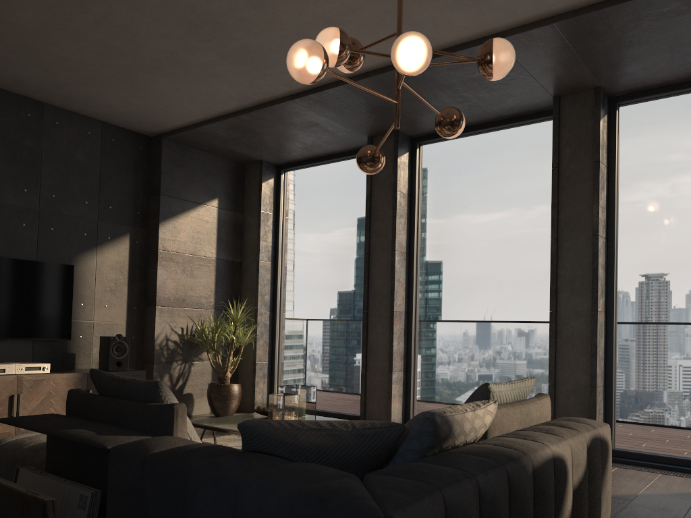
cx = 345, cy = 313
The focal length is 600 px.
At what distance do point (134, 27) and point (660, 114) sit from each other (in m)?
4.06

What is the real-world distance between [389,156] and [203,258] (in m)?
2.42

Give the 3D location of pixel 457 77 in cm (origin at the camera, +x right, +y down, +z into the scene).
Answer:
(88, -186, 468)

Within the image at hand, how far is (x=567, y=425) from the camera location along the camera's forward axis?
2.60 metres

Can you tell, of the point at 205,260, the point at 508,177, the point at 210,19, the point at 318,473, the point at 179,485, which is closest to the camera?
the point at 318,473

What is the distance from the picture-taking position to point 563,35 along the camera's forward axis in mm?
3992

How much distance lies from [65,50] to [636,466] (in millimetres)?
5410

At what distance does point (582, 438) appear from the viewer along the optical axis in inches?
97.9

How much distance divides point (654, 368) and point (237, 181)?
4954 millimetres

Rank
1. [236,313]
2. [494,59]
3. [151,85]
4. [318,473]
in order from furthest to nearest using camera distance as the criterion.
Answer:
[236,313]
[151,85]
[494,59]
[318,473]

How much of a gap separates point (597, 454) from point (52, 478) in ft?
7.42

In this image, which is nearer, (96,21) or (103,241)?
(96,21)

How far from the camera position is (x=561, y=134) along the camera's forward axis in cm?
498

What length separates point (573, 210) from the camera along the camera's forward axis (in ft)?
16.0

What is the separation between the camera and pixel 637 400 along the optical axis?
15.7 feet

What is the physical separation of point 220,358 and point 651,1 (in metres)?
4.99

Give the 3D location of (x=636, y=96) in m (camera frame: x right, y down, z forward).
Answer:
(2.36, -1.77, 4.85)

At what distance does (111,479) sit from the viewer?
194 cm

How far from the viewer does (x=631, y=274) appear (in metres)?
4.85

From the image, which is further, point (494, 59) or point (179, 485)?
point (494, 59)

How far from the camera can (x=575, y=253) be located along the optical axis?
486cm

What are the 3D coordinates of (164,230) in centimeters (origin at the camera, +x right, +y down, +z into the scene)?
(-194, -90, 641)

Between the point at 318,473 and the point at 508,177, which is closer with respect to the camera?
the point at 318,473
